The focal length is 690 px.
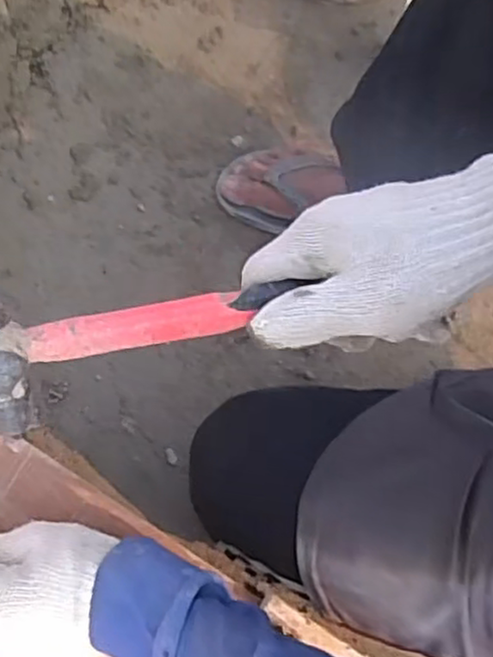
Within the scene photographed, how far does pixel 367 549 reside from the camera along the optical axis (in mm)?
535

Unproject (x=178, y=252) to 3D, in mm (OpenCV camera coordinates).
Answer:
(-82, -90, 780)

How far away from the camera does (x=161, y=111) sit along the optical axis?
2.734 feet

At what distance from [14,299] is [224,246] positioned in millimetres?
248

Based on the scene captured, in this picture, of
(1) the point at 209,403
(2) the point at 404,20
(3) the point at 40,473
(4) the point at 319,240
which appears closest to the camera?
(4) the point at 319,240

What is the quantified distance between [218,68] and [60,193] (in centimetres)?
26.7

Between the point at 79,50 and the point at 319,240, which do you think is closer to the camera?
the point at 319,240

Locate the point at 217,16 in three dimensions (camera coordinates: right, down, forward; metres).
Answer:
(-0.041, -0.415, 0.877)

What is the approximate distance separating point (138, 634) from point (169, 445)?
29.3cm

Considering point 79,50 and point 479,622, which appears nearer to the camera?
point 479,622

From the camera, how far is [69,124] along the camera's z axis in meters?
0.805

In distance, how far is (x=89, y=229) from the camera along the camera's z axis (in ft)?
2.526

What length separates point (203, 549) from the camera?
27.46 inches

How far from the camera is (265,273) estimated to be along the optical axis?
1.288 feet

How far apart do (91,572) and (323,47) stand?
28.27 inches

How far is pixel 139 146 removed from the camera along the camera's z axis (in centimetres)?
81.3

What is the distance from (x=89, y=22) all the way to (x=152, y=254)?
1.116 feet

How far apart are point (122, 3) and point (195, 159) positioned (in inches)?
9.73

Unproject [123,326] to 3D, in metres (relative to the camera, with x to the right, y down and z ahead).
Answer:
(-0.069, -0.002, 0.373)

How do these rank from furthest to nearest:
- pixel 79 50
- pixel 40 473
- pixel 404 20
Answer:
pixel 79 50 → pixel 404 20 → pixel 40 473

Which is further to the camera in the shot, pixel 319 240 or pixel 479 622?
pixel 479 622

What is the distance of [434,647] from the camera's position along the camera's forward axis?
0.551 m

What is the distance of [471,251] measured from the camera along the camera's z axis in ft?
1.119
